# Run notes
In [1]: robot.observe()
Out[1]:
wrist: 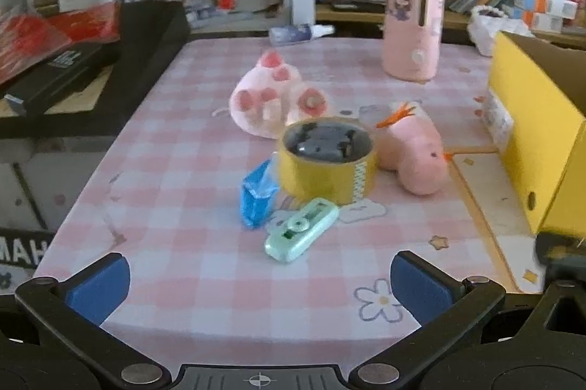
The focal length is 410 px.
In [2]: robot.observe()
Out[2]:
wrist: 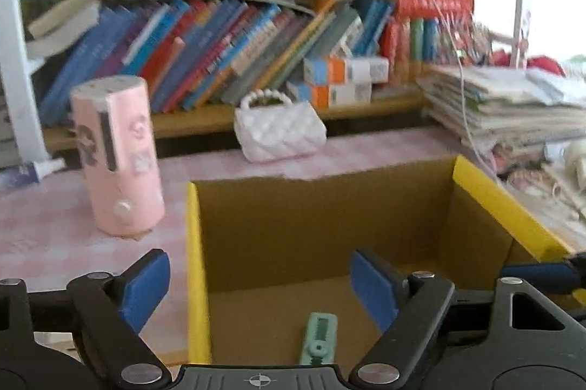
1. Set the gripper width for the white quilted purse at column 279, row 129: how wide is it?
0.13 m.
